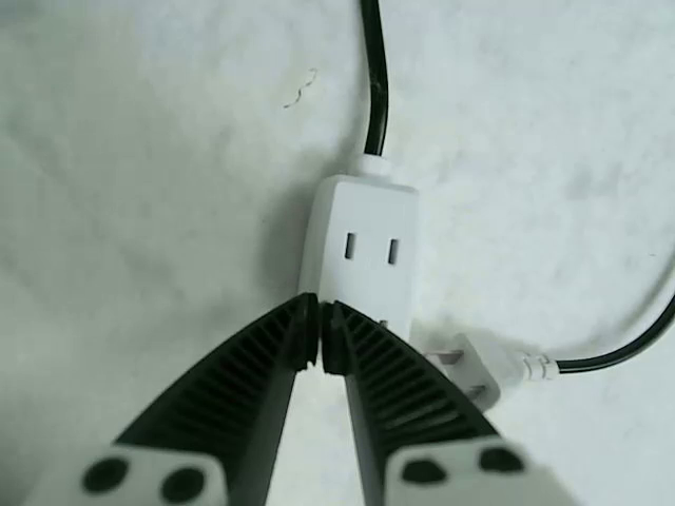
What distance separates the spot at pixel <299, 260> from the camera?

That's 16.3 centimeters.

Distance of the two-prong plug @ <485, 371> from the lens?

16.7 centimeters.

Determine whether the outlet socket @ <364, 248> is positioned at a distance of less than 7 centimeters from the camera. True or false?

false

